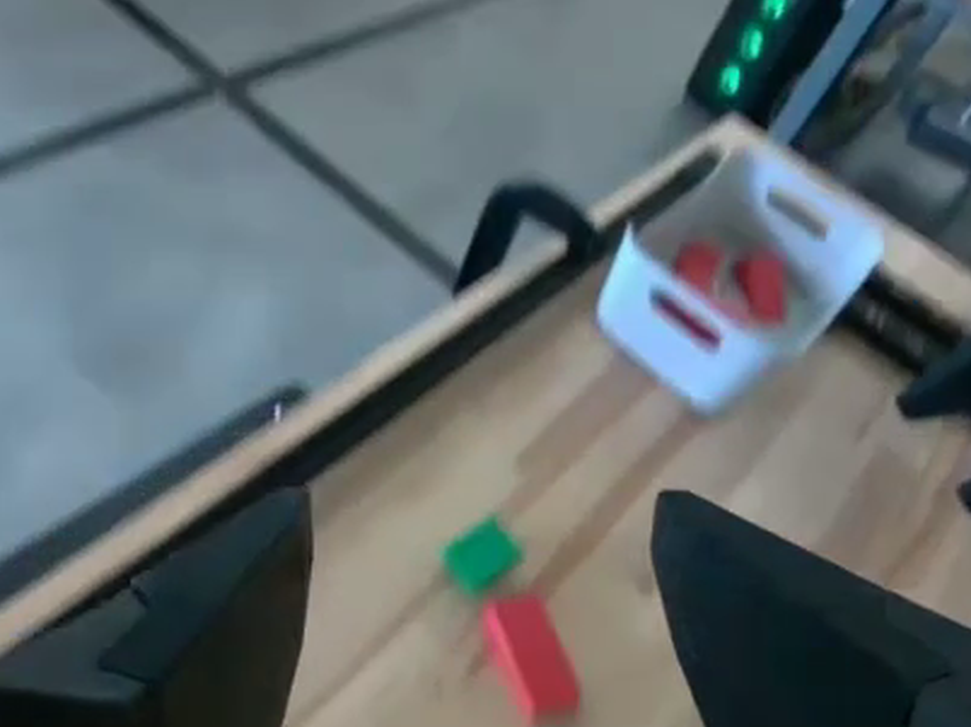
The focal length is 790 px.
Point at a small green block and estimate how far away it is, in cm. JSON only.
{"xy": [481, 554], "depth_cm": 43.1}
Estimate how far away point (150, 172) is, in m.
1.85
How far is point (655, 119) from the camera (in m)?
2.46
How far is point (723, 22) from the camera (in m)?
2.45
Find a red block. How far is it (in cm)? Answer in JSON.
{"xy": [530, 655], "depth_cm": 40.8}
